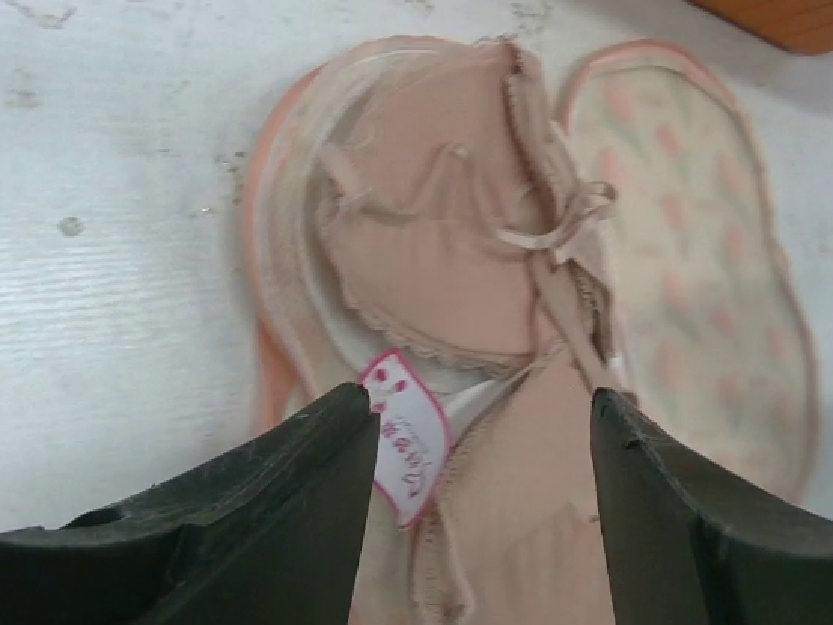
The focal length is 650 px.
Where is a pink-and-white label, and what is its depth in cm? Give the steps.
Position in the image: (413, 452)
Edges: (396, 349), (421, 513)
Span in the image = √((421 − 396)² + (513 − 349)²) = 166 px
Real span ≈ 6.8 cm
Depth = focal length × real span ÷ span in the image = 650 × 6.8 ÷ 166 = 26.6 cm
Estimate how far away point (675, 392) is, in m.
0.391
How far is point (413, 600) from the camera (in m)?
0.276
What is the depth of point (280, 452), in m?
0.099
